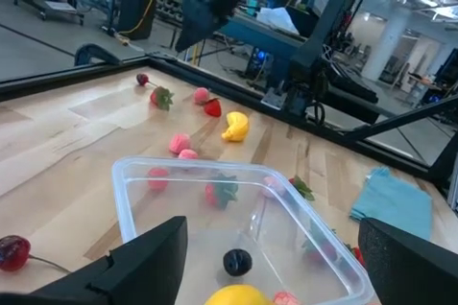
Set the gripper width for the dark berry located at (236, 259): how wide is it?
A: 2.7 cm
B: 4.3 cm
A
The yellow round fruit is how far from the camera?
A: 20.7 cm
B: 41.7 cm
A
